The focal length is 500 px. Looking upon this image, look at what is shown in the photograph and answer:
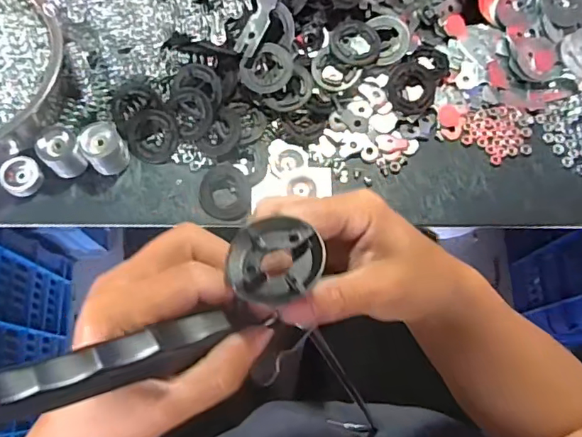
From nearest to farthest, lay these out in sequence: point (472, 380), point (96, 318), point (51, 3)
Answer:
point (96, 318) < point (472, 380) < point (51, 3)

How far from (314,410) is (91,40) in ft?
1.387

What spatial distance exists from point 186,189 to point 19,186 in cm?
14.9

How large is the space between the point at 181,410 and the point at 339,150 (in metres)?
0.319

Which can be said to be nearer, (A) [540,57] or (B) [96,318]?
(B) [96,318]

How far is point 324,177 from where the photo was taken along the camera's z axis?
18.62 inches

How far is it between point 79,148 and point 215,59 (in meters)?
0.147

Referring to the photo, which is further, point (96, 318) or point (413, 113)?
point (413, 113)

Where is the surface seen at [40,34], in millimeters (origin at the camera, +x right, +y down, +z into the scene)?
(-219, -161, 438)

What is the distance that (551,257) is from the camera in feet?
2.834

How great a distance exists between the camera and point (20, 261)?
821 mm

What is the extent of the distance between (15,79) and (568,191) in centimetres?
50.6

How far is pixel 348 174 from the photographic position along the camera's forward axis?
0.475 m

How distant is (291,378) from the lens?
0.582 metres

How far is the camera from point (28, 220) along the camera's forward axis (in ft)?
1.528

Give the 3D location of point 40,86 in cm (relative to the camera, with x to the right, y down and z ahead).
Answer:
(-21.1, -11.1, 42.1)

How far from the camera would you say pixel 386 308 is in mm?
246

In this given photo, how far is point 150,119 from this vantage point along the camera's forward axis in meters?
0.474

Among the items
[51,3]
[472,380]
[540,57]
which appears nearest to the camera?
[472,380]

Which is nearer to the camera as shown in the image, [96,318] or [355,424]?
[96,318]

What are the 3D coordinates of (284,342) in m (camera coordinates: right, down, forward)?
(-0.004, 0.067, 0.266)

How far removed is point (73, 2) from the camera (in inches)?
17.36

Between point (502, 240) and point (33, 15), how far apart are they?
0.906m
